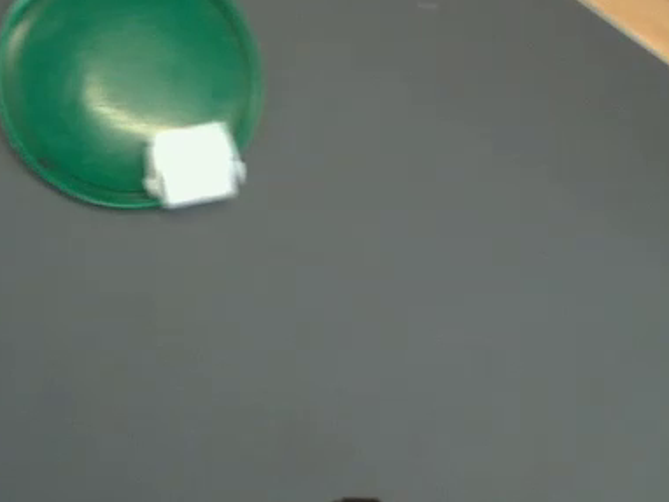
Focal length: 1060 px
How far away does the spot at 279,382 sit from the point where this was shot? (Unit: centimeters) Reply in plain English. The spot at 279,382 lies at roughly 35.7cm from the camera.
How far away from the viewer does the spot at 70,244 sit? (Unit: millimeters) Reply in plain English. Along the camera's viewing axis, the spot at 70,244 is 345mm out.
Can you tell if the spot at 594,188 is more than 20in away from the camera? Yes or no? no
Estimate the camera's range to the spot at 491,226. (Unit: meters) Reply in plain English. From where the picture was taken, the spot at 491,226 is about 0.371m away.
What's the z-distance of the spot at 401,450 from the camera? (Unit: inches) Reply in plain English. The spot at 401,450 has a depth from the camera of 14.3in.
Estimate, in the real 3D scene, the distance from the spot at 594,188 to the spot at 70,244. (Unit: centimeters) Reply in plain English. Between the spot at 594,188 and the spot at 70,244, the distance is 18.0cm.
